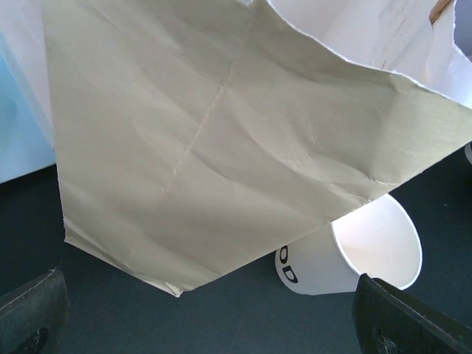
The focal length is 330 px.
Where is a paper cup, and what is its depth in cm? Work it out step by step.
Pixel: (375, 241)
Edge pixels: (297, 292), (415, 231)
Size in pixels = sqrt((415 - 297)^2 + (292 - 231)^2) = 133 px
True size ≈ 11.8 cm
Distance = focal length * true size / size in pixels = 330 * 11.8 / 133 = 29.3 cm
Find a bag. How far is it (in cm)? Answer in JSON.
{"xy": [231, 115], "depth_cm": 10.1}
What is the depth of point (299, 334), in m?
0.312
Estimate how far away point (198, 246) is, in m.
0.172
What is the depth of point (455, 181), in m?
0.517
